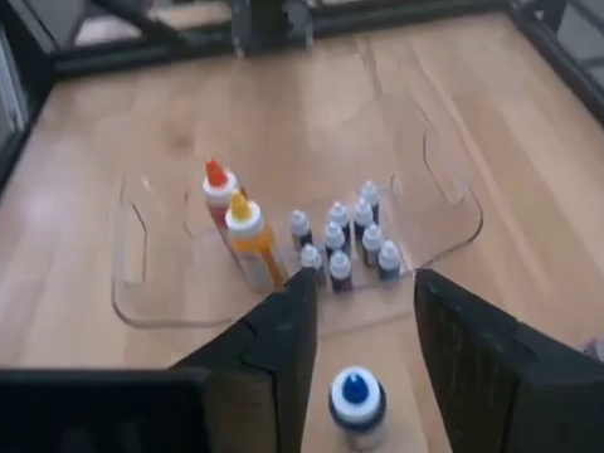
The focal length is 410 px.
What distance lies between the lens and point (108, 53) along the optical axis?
674 millimetres

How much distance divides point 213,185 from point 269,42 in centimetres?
39.8

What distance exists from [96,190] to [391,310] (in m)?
0.374

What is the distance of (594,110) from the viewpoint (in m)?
0.458

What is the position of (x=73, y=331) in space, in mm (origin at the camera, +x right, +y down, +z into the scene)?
(-207, 96, 386)

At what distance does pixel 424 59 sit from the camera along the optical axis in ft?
1.907

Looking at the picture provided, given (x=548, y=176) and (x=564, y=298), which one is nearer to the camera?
(x=564, y=298)

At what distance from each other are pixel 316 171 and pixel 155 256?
0.194 m

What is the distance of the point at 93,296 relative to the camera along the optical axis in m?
0.407

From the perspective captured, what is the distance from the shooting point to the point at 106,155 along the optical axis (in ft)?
1.780

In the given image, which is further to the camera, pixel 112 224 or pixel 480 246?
pixel 112 224

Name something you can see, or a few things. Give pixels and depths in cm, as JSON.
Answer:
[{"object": "blue bottle", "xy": [355, 397], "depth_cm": 22.8}]

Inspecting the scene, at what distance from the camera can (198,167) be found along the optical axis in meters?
0.502

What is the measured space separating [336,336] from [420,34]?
509 mm

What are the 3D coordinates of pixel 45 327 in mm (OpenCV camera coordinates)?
(-235, 94, 393)

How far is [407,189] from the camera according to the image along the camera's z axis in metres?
0.434

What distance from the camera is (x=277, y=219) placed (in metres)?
0.434

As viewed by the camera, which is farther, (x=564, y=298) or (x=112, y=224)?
(x=112, y=224)
